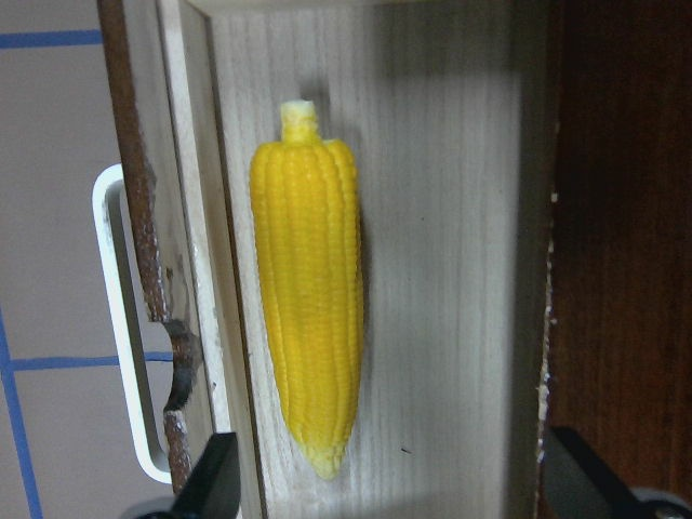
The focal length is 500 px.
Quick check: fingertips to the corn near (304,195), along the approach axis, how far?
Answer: About 6 centimetres
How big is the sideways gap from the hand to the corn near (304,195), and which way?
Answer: Left by 3 centimetres
